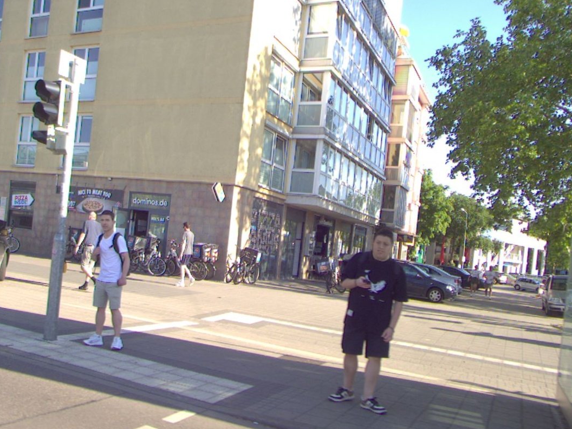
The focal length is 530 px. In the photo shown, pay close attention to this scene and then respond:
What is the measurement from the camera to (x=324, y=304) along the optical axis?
15143 mm

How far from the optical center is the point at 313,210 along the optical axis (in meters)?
24.7

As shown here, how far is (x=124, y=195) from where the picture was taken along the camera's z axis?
66.5ft

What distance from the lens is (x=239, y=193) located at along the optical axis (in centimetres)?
1882

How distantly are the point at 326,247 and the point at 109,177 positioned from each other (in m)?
12.5

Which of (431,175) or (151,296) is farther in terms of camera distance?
(431,175)

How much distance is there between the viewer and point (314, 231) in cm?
2659

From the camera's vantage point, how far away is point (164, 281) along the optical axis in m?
16.8

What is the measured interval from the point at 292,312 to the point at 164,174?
9.04 m

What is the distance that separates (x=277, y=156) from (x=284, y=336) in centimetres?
1358

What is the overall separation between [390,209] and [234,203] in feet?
69.5

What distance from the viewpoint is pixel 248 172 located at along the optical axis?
62.9 feet

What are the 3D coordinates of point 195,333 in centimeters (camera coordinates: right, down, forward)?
(-152, 190, 873)

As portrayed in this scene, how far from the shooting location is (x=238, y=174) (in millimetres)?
18454

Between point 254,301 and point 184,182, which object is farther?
point 184,182

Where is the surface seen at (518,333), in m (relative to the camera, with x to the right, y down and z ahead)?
(5.51, 2.74, 13.09)

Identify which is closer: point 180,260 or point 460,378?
point 460,378

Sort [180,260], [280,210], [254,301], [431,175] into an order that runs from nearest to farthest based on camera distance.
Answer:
1. [254,301]
2. [180,260]
3. [280,210]
4. [431,175]

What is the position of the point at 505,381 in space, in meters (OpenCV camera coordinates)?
(3.21, 2.37, 8.03)

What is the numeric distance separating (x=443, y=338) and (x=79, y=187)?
15.7 meters

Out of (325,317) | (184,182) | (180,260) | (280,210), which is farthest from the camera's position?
(280,210)

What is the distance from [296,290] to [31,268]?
8.78 m

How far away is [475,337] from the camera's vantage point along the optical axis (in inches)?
460
